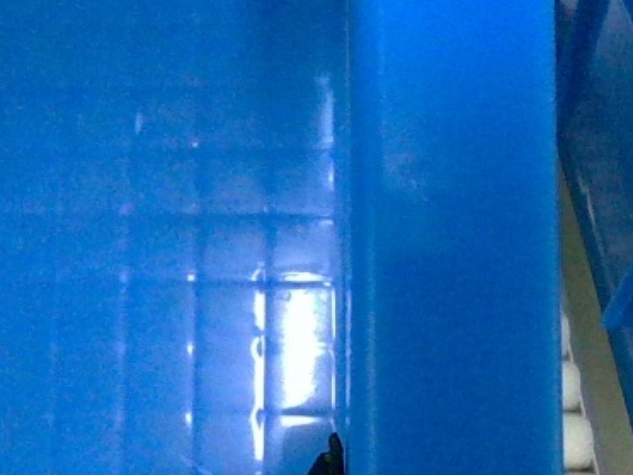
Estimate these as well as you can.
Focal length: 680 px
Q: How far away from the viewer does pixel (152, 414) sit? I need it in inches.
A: ~8.1 in.
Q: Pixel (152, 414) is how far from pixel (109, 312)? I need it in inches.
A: ~1.4 in.
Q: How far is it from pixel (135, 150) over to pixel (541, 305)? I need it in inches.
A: ~7.4 in.
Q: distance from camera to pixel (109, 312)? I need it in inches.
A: ~8.5 in.
